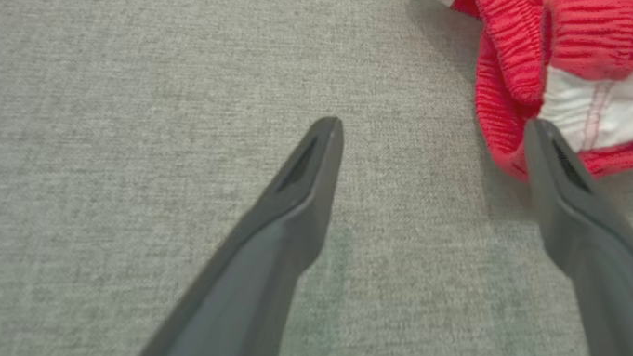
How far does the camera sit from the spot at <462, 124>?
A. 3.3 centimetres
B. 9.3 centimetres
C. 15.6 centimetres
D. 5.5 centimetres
C
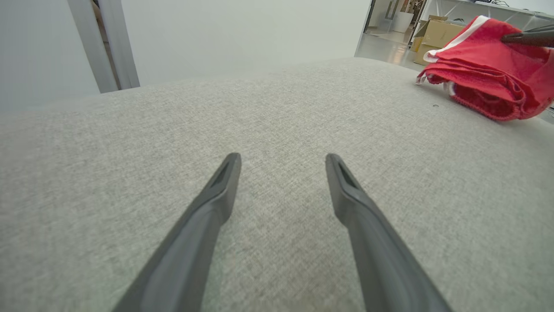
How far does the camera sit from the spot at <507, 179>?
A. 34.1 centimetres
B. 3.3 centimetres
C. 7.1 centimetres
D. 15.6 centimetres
D
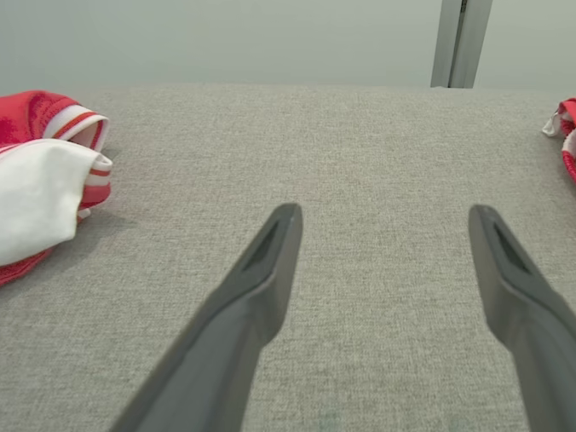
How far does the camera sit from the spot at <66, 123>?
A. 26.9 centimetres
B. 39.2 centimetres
A
